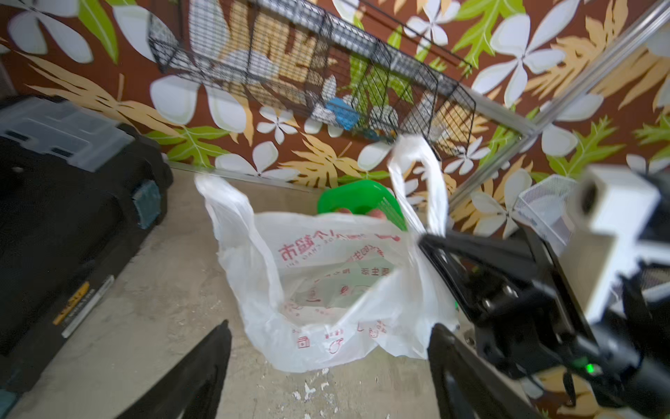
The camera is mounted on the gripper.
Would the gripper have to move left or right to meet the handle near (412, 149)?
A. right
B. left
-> A
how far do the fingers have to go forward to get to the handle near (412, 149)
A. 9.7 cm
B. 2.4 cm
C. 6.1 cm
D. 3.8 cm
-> A
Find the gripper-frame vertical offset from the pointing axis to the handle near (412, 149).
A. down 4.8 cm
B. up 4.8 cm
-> B
